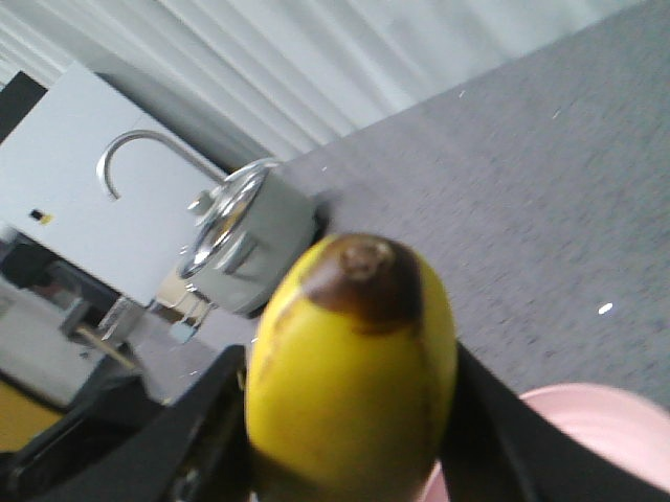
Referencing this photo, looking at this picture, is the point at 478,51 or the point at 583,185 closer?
the point at 583,185

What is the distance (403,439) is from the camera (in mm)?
78

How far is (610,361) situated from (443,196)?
0.33m

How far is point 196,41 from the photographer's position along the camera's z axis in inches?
45.51

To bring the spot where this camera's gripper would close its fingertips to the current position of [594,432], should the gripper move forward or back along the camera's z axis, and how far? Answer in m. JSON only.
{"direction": "forward", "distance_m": 0.190}

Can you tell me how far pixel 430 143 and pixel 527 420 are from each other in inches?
27.64

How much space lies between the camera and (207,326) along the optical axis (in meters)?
1.04

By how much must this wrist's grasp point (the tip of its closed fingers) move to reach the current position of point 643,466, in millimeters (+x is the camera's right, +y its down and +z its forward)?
(164, 90, 161)

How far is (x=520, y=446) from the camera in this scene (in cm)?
7.0

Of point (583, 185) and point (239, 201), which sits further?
point (239, 201)

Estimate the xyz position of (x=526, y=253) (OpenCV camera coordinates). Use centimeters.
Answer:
(17.3, 1.3, 46.0)

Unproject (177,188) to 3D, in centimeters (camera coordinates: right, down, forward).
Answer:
(-53.0, -17.3, 177.6)

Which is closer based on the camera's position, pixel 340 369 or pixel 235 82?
pixel 340 369

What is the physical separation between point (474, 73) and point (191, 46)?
2.298 ft

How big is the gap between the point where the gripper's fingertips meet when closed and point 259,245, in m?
0.70

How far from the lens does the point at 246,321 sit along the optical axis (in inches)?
34.97

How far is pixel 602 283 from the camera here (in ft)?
1.24

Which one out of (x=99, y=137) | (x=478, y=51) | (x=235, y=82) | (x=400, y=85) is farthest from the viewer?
(x=99, y=137)

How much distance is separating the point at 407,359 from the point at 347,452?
1.6cm

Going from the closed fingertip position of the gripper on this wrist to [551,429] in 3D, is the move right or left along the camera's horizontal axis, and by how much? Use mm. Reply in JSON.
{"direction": "right", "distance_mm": 28}

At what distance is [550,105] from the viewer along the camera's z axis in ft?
1.88

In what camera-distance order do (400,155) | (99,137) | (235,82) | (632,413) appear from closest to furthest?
1. (632,413)
2. (400,155)
3. (235,82)
4. (99,137)

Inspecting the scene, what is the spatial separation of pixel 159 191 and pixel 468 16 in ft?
4.36

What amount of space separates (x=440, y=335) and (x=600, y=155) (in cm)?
45.3

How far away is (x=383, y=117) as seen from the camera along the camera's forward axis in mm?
968

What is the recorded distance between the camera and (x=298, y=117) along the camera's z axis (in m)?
1.14

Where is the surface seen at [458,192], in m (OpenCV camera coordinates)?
(0.150, -0.055, 0.611)
